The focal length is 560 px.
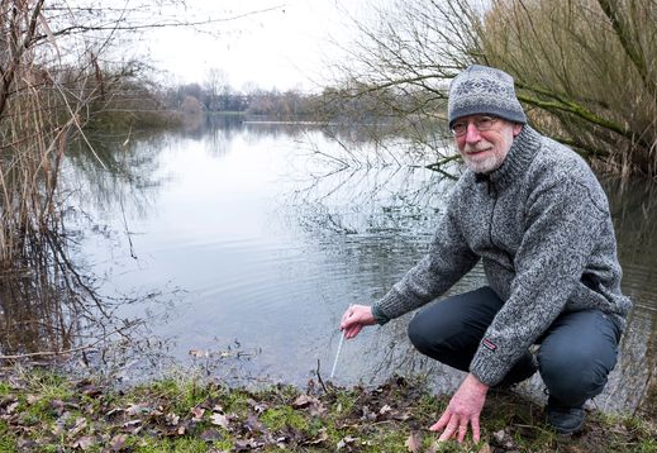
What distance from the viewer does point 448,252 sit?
297 cm

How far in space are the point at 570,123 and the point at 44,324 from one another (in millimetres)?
13022

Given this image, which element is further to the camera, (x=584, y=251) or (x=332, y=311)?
(x=332, y=311)

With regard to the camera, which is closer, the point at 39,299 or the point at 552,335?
the point at 552,335

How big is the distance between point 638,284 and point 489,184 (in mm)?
4032

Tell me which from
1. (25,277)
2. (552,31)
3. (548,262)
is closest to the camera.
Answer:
(548,262)

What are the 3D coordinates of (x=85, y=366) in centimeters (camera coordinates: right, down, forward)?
(-171, 99, 399)

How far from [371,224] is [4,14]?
5.86 metres

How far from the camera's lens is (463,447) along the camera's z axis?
8.24ft

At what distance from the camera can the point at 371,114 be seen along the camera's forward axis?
45.7 feet

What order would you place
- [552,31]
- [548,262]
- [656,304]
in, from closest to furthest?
[548,262]
[656,304]
[552,31]

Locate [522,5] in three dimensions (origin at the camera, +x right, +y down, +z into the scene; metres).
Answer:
(3.83, -4.36, 10.88)

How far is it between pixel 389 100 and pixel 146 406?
10.9 metres

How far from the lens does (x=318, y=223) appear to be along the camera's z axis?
9501 mm

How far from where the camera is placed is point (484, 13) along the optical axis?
1155 cm

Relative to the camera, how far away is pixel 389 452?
8.37 ft

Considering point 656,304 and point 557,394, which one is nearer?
point 557,394

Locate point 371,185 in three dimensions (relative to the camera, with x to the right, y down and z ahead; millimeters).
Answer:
(1149, -1086, 14664)

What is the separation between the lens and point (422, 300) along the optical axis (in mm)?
3047

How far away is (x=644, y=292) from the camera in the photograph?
5.45 metres

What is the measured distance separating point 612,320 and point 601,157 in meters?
13.9

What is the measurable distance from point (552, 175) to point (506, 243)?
16.0 inches

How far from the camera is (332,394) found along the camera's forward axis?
133 inches
